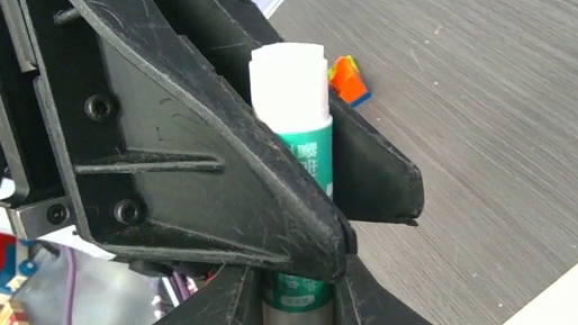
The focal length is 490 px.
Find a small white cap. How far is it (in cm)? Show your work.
Location: (286, 65)
Edges: (286, 42), (293, 132)
Size in pixels = √((293 - 286)² + (132 - 42)²) = 90 px
Real size ≈ 1.9 cm
Depth = focal length × real size / size in pixels = 490 × 1.9 / 90 = 10.3 cm
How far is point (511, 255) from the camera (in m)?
0.428
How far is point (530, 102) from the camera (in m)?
0.459
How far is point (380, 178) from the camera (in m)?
0.115
